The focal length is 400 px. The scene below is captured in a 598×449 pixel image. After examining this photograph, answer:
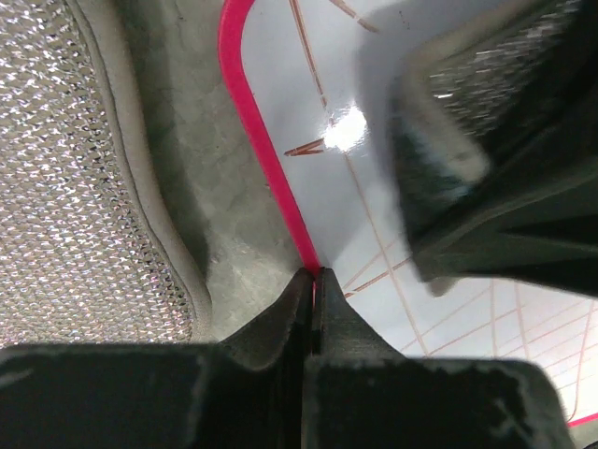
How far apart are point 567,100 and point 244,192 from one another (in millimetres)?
92

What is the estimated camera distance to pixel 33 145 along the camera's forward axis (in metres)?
0.102

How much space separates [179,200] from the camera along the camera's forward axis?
5.16 inches

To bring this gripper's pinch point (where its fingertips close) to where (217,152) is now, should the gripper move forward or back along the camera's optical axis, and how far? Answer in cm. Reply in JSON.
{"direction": "back", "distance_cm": 2.6}

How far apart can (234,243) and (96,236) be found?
0.042m

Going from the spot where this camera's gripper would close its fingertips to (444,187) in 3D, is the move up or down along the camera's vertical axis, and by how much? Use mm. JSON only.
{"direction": "up", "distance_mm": 29}

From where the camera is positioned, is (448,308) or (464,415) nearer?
(464,415)

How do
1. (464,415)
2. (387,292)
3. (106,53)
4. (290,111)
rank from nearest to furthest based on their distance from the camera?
(464,415) < (106,53) < (290,111) < (387,292)

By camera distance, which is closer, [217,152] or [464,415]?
[464,415]

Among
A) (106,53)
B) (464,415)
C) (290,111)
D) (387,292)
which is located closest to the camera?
(464,415)

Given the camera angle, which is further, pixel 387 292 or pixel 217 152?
pixel 387 292

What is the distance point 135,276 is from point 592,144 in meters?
0.120

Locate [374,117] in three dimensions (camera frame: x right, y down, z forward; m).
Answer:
(0.023, -0.033, 0.122)

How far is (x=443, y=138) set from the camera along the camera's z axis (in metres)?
0.108

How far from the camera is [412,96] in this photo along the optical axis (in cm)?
11.1

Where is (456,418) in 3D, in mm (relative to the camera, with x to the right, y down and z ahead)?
(12, 15, 29)

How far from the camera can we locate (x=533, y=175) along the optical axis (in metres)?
0.080

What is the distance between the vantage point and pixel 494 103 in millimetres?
98

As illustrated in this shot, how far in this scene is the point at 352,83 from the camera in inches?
4.54

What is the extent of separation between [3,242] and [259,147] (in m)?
0.074

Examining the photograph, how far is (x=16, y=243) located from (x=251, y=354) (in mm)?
83

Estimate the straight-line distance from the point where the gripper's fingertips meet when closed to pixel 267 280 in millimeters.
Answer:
19

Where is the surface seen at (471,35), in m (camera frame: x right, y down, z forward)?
(0.045, -0.049, 0.102)

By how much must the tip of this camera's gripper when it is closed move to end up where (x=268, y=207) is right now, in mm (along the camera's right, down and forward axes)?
(-17, -24, -13)

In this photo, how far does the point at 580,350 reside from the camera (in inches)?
8.15

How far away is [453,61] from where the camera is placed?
0.104m

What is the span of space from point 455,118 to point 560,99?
3.2 centimetres
